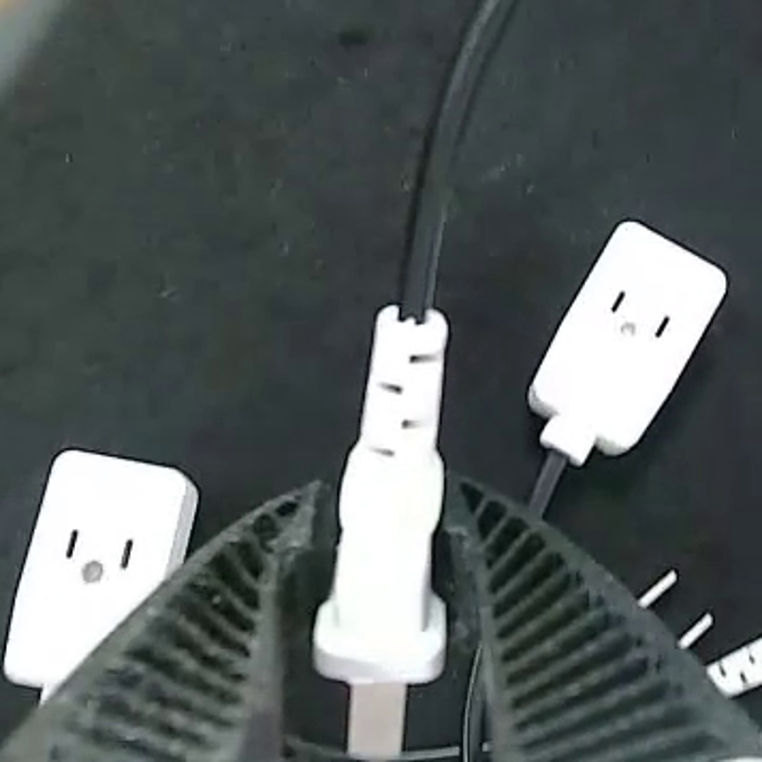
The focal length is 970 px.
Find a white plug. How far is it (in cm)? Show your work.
Position in the image: (641, 312)
Opposite edges: (562, 452), (679, 246)
Size in pixels = √((679 - 562)² + (452 - 246)²) = 237 px
Physical size ≈ 5.7 cm
Distance = focal length · physical size / size in pixels = 970 · 5.7 / 237 = 23.3 cm
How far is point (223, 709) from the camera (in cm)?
9.0
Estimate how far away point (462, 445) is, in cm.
23.7
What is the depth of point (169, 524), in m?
0.21
